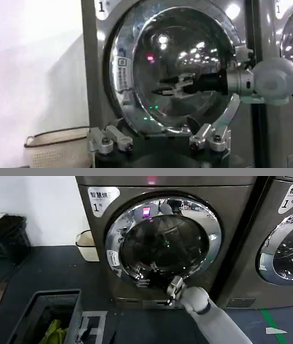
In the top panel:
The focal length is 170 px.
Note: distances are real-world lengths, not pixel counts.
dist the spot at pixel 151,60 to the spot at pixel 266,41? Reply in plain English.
roughly 56.3 cm
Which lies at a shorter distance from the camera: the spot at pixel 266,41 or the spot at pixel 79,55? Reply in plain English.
The spot at pixel 266,41, I think.
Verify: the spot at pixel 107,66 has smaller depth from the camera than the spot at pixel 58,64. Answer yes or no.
yes
